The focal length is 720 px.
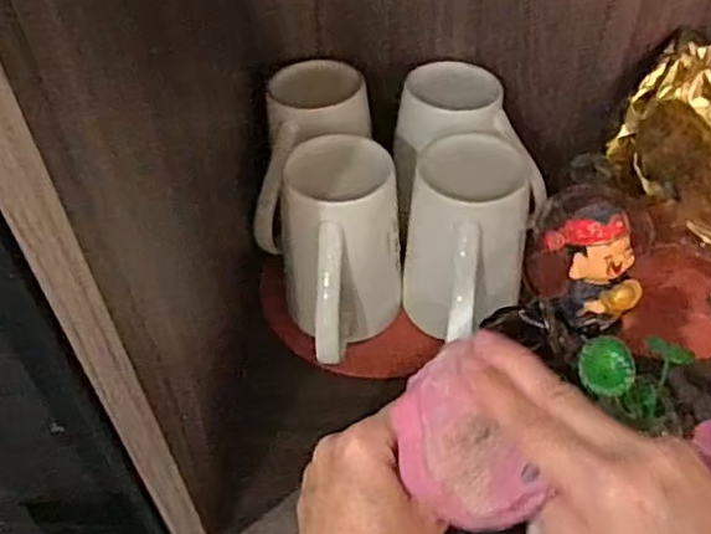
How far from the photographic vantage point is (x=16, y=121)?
0.180 m

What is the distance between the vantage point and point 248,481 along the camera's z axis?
1.334ft

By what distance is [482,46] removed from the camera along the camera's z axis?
1.597 ft

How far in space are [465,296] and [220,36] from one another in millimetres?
225

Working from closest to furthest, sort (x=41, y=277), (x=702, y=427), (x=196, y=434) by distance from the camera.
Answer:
(x=41, y=277)
(x=196, y=434)
(x=702, y=427)

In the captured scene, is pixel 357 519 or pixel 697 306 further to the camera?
pixel 697 306

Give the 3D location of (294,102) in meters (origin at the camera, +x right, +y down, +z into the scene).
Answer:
(-0.039, -0.106, 0.463)

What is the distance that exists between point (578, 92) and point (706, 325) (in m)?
0.181

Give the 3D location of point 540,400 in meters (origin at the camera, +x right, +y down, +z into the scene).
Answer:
(0.076, 0.055, 0.295)

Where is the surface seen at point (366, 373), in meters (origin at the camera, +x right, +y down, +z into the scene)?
(0.007, 0.067, 0.449)

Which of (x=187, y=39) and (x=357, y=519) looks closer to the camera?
(x=357, y=519)

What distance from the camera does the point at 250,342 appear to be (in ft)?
1.479

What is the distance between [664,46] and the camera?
47.5cm

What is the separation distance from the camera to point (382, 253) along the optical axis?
1.432 feet

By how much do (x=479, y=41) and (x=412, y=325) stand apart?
197mm

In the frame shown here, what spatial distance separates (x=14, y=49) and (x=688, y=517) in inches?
10.35

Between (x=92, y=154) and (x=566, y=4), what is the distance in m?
0.350

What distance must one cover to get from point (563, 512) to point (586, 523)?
1.2 cm

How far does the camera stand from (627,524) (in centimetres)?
25.7

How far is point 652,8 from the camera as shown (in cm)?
46.1

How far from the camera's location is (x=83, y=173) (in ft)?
0.714

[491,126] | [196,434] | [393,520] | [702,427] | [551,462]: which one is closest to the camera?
[551,462]

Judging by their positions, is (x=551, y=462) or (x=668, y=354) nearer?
(x=551, y=462)
